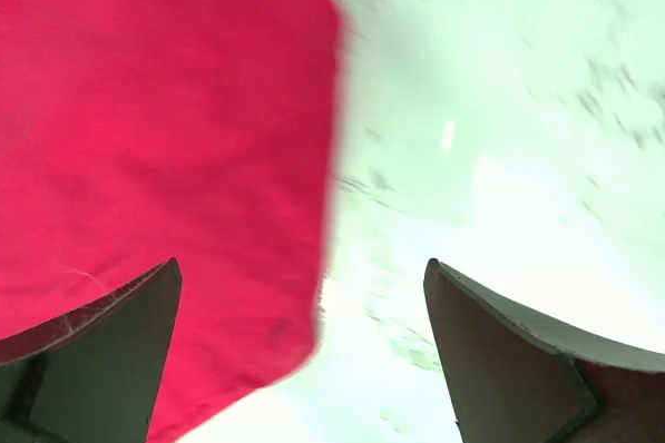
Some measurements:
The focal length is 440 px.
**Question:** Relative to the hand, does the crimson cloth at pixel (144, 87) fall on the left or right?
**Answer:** left

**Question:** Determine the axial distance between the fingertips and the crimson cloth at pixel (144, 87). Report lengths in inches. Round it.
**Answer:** 5 inches

